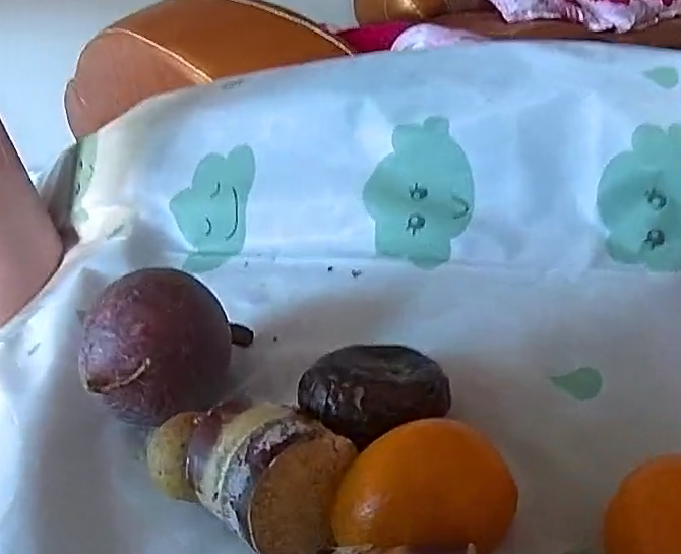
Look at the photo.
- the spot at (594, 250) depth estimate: 214 mm.
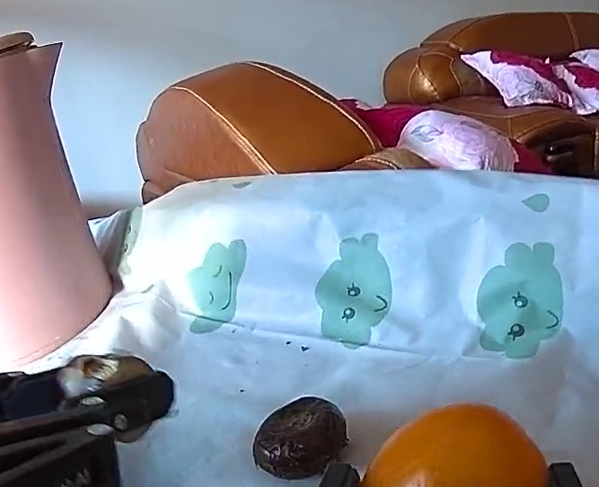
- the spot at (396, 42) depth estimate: 2623 mm.
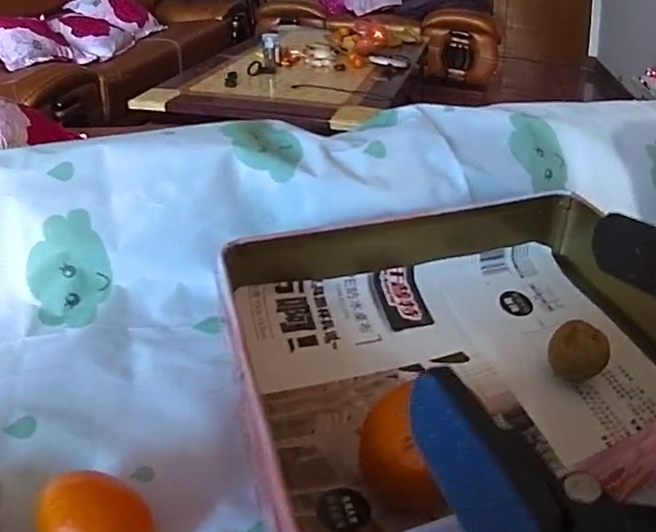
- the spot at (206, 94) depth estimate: 1618 mm.
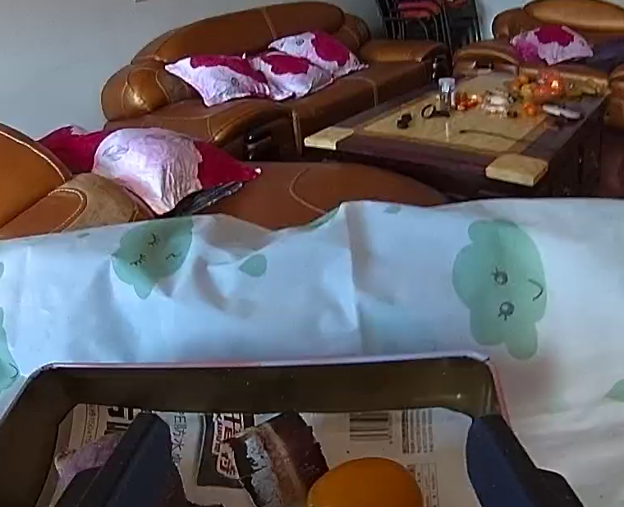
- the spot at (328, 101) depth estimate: 2426 mm.
